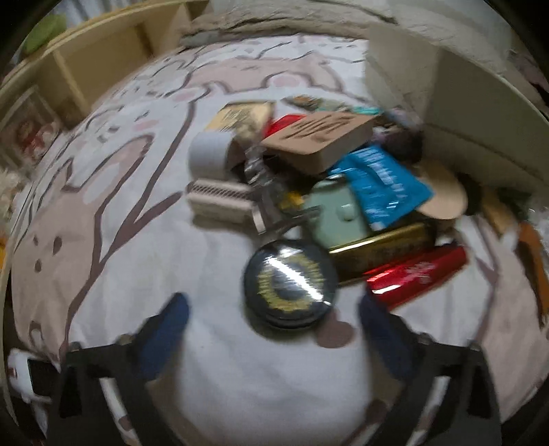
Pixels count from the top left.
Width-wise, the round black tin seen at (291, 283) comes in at 5 cm.
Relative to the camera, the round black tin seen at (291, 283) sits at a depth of 10 cm.
